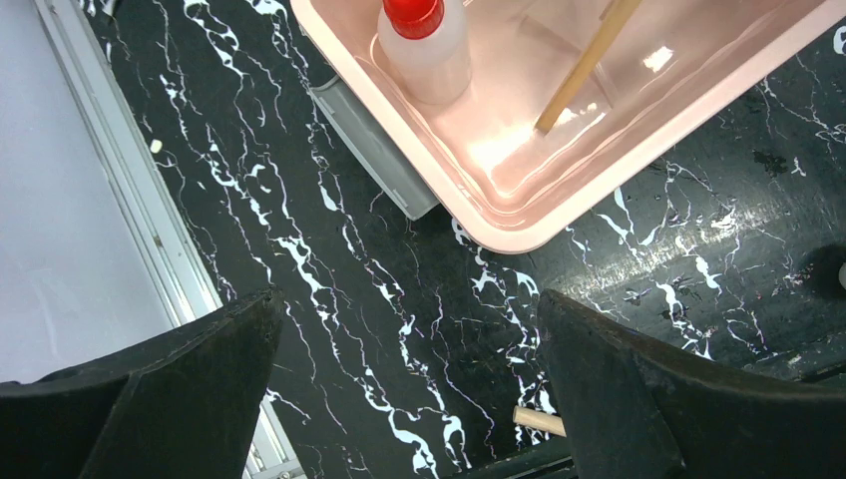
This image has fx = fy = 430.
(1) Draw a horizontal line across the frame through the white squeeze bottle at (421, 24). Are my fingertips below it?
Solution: yes
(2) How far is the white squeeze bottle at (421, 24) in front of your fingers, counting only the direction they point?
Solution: approximately 17.5 centimeters
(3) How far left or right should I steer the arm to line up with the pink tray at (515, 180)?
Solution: right 8.8 centimeters
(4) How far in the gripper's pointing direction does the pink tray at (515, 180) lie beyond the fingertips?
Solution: approximately 19.6 centimeters
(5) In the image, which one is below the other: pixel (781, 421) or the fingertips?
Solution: pixel (781, 421)
